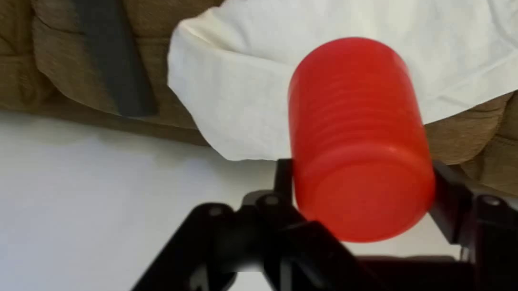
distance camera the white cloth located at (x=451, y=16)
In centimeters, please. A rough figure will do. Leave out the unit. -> 33
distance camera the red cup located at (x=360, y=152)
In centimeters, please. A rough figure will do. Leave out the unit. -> 13
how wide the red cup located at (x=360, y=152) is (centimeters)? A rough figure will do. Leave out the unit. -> 6
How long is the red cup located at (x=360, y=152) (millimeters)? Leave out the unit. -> 98
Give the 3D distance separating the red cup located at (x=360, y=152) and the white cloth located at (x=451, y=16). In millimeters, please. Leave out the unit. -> 266
